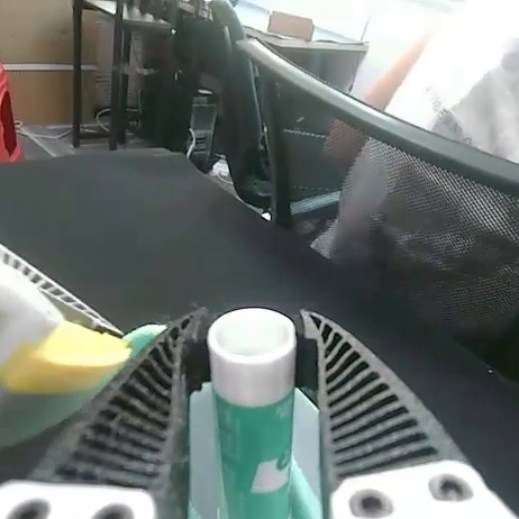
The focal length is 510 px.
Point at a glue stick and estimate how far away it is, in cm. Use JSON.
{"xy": [254, 447], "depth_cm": 12.9}
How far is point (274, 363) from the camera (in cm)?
11.8
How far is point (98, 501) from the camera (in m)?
0.073
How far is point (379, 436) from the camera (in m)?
0.091
